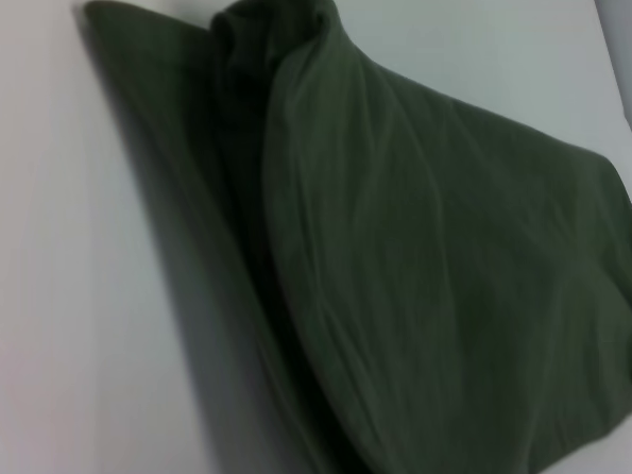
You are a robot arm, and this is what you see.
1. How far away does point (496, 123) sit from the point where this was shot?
around 46.8 cm
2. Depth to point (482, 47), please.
around 48.9 cm
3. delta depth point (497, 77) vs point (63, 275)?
around 28.5 cm
